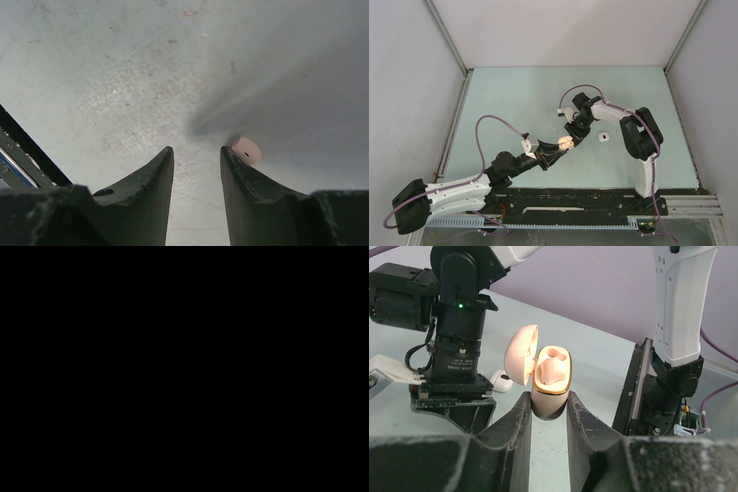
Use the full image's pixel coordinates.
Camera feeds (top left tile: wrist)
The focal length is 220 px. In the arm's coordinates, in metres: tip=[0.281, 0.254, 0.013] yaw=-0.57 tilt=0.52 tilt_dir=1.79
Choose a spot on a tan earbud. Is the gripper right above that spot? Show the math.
Tan earbud: at (247, 150)
Where the gripper would land: (200, 143)
Gap right in the picture ≈ 0.033 m
Gap up in the picture ≈ 0.004 m
Picture right, in the arm's axes = (cos(yaw), sin(yaw)) = (cos(-0.57), sin(-0.57)) = (0.842, -0.540)
Picture up, in the arm's axes = (-sin(yaw), cos(yaw)) = (0.540, 0.842)
Move = gap right × picture right + gap up × picture up = 0.033 × (0.842, -0.540) + 0.004 × (0.540, 0.842) = (0.030, -0.014) m
New position = tip + move = (0.281, 0.254) + (0.030, -0.014) = (0.311, 0.240) m
Distance to move = √(0.030² + (-0.014)²) = 0.033 m
Lined up (within 0.02 m)? 0.033 ≥ 0.02, so no
